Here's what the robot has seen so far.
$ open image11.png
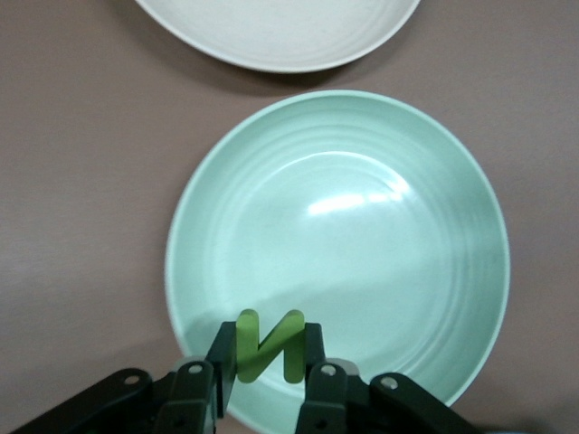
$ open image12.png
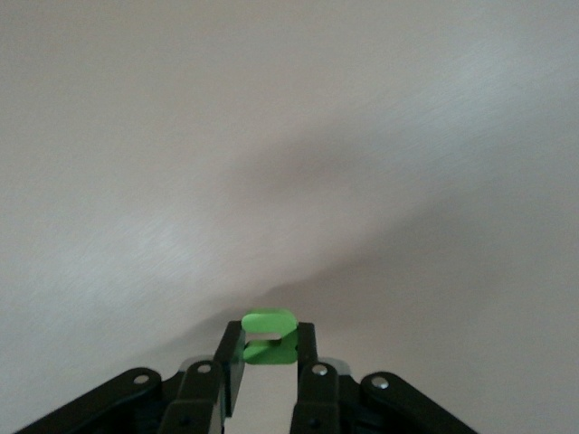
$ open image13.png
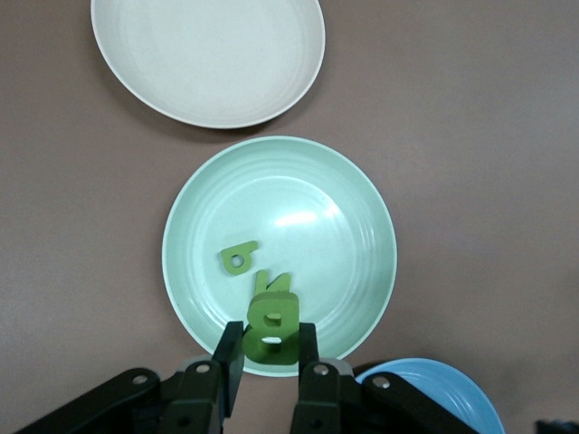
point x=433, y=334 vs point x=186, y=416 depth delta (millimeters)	249
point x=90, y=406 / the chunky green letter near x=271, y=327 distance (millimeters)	69
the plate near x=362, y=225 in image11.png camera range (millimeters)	219
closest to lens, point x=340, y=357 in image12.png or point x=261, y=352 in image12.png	point x=261, y=352 in image12.png
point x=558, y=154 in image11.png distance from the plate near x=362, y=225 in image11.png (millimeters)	163
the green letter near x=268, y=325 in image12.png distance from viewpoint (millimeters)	153
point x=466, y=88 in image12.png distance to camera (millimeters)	189
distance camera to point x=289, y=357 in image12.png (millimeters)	154
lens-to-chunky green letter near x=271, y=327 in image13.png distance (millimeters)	147
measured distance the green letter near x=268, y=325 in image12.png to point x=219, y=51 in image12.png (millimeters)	139
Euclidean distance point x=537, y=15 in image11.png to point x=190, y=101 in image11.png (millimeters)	258
